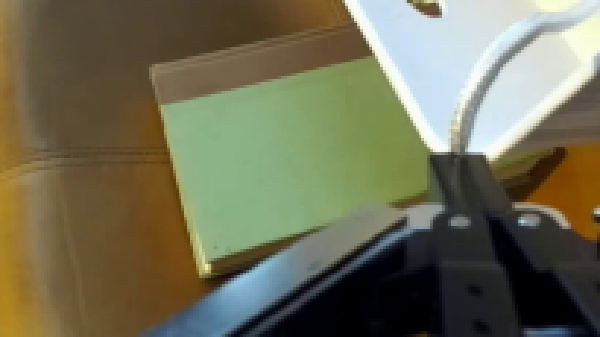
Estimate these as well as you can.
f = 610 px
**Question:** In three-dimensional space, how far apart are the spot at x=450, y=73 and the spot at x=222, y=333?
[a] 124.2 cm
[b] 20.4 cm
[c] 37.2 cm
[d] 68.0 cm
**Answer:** b

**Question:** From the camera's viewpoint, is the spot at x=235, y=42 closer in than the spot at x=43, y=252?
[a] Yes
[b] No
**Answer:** b

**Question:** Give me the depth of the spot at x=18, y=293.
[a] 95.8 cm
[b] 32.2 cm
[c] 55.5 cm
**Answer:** b

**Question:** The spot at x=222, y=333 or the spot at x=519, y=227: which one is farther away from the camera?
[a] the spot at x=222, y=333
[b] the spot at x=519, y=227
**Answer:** b

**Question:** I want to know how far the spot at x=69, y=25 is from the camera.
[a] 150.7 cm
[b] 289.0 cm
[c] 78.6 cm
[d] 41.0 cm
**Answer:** d

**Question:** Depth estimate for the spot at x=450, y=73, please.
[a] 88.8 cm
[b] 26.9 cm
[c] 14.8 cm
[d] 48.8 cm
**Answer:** b

